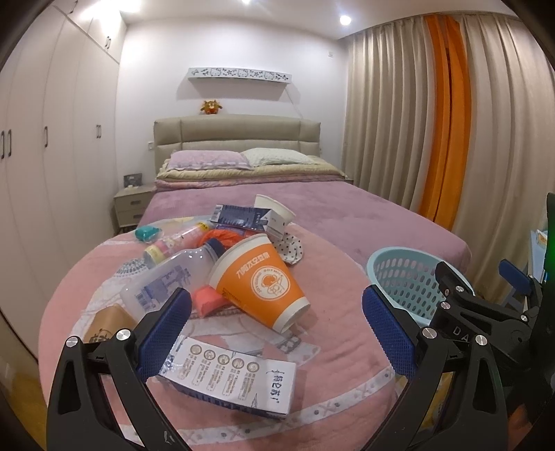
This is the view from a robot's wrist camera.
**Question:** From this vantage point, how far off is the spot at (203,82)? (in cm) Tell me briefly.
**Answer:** Along the camera's viewing axis, the spot at (203,82) is 178.6 centimetres out.

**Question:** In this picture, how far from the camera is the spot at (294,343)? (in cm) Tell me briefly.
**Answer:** Measured from the camera, the spot at (294,343) is 22.6 centimetres away.

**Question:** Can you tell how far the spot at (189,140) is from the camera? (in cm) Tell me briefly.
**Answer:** The spot at (189,140) has a depth from the camera of 185.9 centimetres.

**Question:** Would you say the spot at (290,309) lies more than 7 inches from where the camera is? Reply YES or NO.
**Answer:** YES

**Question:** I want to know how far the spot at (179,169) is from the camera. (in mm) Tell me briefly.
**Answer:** The depth of the spot at (179,169) is 1493 millimetres.

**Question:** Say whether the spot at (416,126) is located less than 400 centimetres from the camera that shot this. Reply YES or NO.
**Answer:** YES

